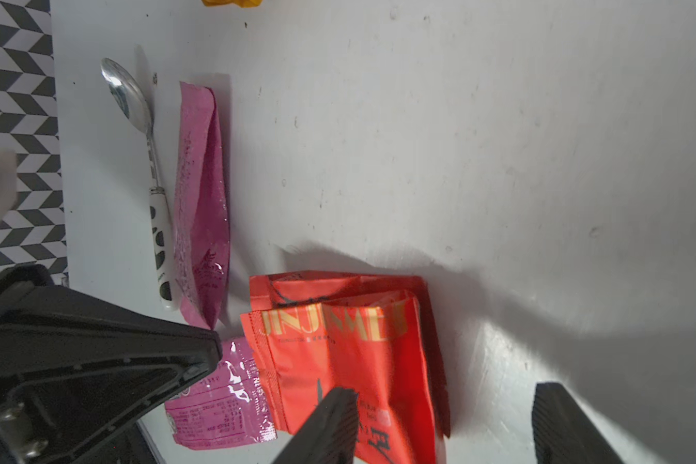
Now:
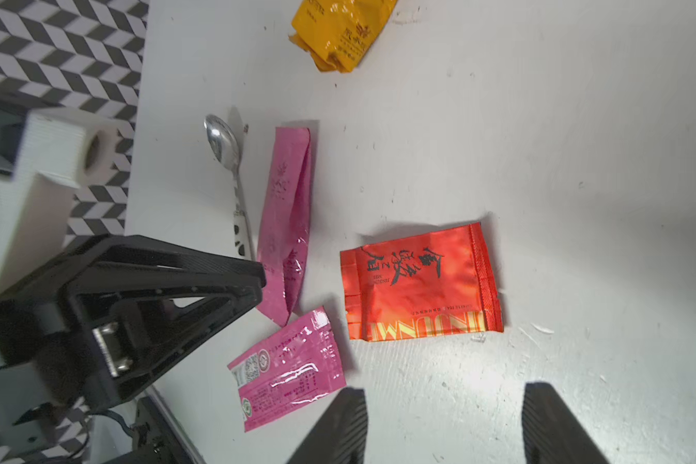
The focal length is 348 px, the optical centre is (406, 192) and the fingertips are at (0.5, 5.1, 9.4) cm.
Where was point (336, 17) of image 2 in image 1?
out of view
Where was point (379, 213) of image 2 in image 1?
[305, 220]
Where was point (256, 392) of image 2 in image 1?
[179, 416]
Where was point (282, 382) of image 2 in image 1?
[206, 412]
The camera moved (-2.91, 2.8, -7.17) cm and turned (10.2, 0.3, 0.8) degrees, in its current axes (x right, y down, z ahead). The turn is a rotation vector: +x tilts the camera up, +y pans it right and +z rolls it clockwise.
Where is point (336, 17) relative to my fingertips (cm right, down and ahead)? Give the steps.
Match in image 1: out of view, so can't triangulate
Estimated depth ≈ 22.4 cm
Right of the camera ≈ -4.6 cm
Down from the camera ≈ -10.6 cm
From the fingertips = (right, down, depth) - fingertips = (-4.6, -10.6, 22.4) - (0.5, 5.1, 9.4) = (-5.1, -15.7, 13.0) cm
Between the fingers? no
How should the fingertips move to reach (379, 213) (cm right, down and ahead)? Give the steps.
Match in image 1: (305, 220)
Lens distortion: small
Corrected for the turn = (305, 220) rotated by (-10.2, -0.3, -0.8) degrees = (301, 286)
Shift in x = 301 - 379 = -78 px
Pixels from centre = 301 - 406 = -105 px
Depth = (focal length · move right - pixels from centre · move ahead) / shift = (348 · (-2.91) - (-105) · (-7.17)) / (-78) = (-1012.68 - 752.85) / (-78) = -1765.53 / (-78) = 22.6 cm
Right of the camera ≈ -1.8 cm
Down from the camera ≈ 1.2 cm
From the fingertips = (right, down, depth) - fingertips = (-1.8, 1.2, 22.6) - (0.5, 5.1, 9.4) = (-2.3, -3.9, 13.2) cm
Between the fingers? no
